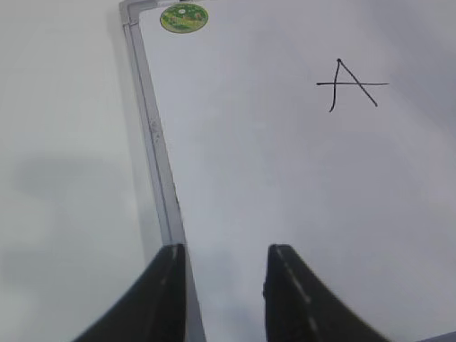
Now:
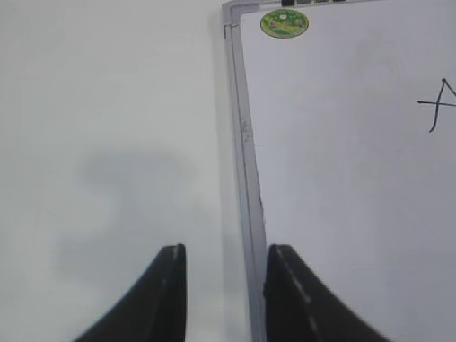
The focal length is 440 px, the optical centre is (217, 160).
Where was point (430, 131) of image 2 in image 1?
[330, 110]
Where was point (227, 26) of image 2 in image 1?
[126, 25]
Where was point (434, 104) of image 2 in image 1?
[331, 84]
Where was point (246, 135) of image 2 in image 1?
[156, 134]
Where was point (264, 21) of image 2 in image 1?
[163, 17]
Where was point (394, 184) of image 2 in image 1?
[302, 165]
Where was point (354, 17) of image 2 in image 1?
[251, 6]
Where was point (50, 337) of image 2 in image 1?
out of view
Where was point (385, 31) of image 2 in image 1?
[281, 18]
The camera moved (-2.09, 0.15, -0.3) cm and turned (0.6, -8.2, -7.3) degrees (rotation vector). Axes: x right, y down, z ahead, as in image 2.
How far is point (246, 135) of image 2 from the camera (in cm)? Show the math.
Match in image 1: (156, 134)
Lens distortion: small
Without the rotation = (156, 134) rotated by (-0.6, 8.2, 7.3) degrees = (223, 135)
Parallax in x = 223 − 246 = -23 px
Pixels from centre = 223 − 217 = 6 px
Depth = (focal length × move right − pixels from centre × move ahead) / parallax = (440 × (-2.09) − 6 × (-0.3)) / (-23) = (-919.6 − (-1.8)) / (-23) = -917.8 / (-23) = 39.9 cm
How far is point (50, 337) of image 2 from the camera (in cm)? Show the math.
Match in image 1: out of view, so can't triangulate
Estimated depth ≈ 30.5 cm
